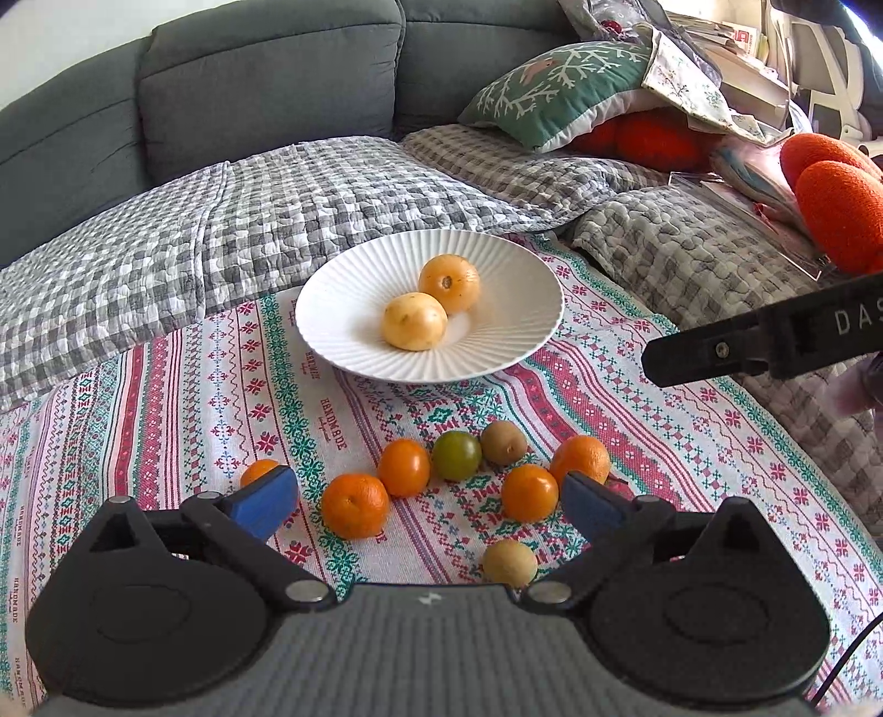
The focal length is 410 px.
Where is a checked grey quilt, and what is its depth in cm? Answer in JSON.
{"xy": [276, 199], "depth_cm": 44.9}
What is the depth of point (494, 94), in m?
0.568
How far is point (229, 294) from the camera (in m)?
0.375
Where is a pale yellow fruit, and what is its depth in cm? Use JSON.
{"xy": [414, 330], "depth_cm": 29.8}
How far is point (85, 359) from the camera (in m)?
0.322
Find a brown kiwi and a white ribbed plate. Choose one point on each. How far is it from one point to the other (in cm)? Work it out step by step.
Brown kiwi: pixel (503, 443), depth: about 24.2 cm
White ribbed plate: pixel (331, 342), depth: about 29.5 cm
Difference across the image: about 13.2 cm
Depth difference = 29.5 - 24.2 = 5.3 cm
Distance = sqrt(difference across the image^2 + depth difference^2) = sqrt(13.2^2 + 5.3^2) = 14.2 cm
